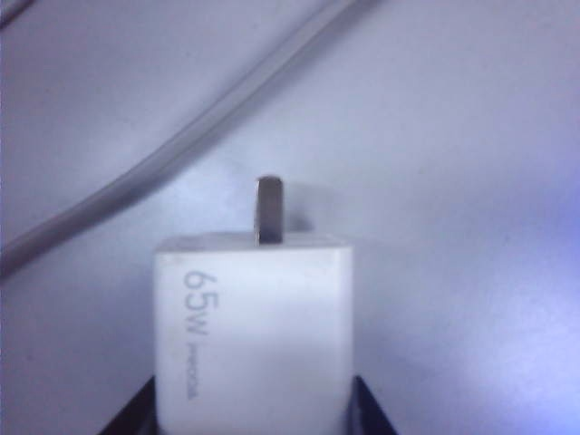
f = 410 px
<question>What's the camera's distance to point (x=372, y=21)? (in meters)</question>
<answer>The camera is 0.12 meters from point (x=372, y=21).</answer>
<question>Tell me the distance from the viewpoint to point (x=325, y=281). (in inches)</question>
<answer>Around 3 inches.</answer>
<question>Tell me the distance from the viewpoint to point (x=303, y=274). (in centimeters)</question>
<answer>Somewhere near 8 centimeters.</answer>
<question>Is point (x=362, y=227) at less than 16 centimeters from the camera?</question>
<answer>Yes</answer>
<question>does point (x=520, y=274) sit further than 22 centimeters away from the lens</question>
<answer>No</answer>
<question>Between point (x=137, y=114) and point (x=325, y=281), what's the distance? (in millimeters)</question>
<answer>My estimate is 85 millimeters.</answer>
